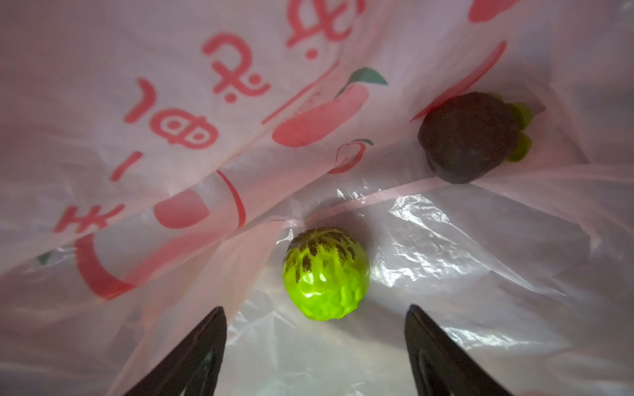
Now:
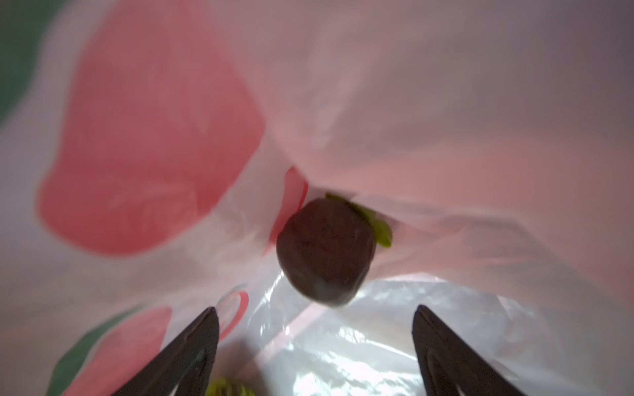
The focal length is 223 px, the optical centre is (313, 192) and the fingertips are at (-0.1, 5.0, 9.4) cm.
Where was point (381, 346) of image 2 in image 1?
[460, 231]
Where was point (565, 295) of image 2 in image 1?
out of view
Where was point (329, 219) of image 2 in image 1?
[492, 108]
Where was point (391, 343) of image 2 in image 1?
[473, 232]
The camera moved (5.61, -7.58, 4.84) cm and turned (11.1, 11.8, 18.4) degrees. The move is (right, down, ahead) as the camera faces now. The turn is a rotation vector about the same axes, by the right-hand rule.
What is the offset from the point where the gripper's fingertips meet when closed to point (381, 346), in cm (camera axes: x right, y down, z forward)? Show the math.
Same point in image 1: (460, 231)
Lens distortion: small
With the camera's turn undone = (460, 231) rotated by (-11.1, -11.8, -18.4) degrees = (416, 231)
Disparity in y = 231 − 346 = -115 px
Pixels from centre = 231 − 192 = 39 px
Depth = (focal length × move down − pixels from centre × move ahead) / disparity = (223 × (-7.58) − 39 × 4.84) / (-115) = (-1690.34 − 188.76) / (-115) = -1879.1 / (-115) = 16.3 cm
Right of the camera ≈ 5.0 cm
Down from the camera ≈ 10.6 cm
Offset = (right, down, depth) − fingertips = (5.0, 10.6, 16.3) − (-0.1, 5.0, 9.4) = (5.1, 5.6, 6.9) cm
Is that point where the fingertips would close? no
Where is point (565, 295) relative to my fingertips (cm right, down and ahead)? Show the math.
Same point in image 1: out of view, so can't triangulate
Depth by eye ≈ 12.9 cm
Right of the camera ≈ 14.7 cm
Down from the camera ≈ 5.6 cm
Offset = (right, down, depth) − fingertips = (14.7, 5.6, 12.9) − (-0.1, 5.0, 9.4) = (14.8, 0.6, 3.5) cm
Is that point where the fingertips would close? no
